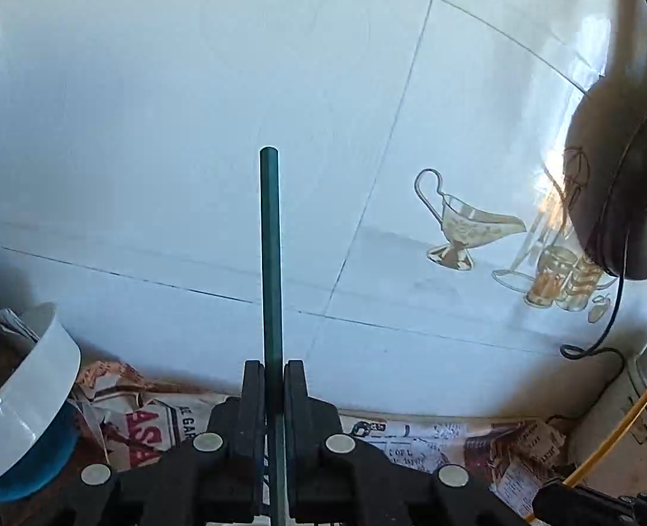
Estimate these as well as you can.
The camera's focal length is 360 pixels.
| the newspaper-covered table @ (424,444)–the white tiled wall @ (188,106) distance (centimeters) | 48.8 |
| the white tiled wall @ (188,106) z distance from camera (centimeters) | 23.4 |
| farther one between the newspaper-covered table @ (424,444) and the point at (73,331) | newspaper-covered table @ (424,444) |
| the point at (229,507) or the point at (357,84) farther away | point at (357,84) |
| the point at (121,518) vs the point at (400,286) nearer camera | point at (121,518) |
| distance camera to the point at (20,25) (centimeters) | 16.6 |
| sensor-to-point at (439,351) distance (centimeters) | 38.5 |
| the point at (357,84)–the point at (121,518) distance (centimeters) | 27.3 |
